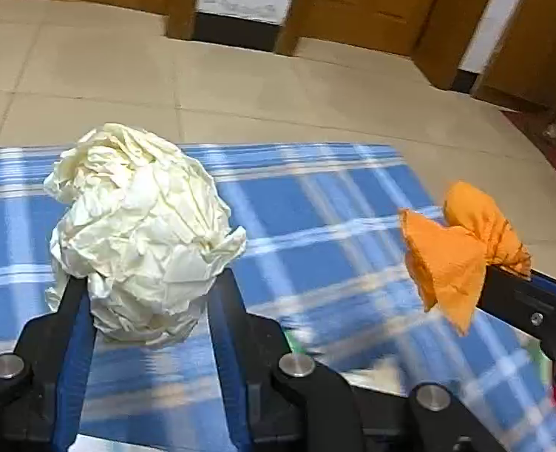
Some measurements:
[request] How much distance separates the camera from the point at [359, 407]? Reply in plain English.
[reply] Estimated at 0.078 m.
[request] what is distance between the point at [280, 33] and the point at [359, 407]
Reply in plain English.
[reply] Estimated: 1.836 m.
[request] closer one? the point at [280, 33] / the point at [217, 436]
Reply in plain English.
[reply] It's the point at [217, 436].
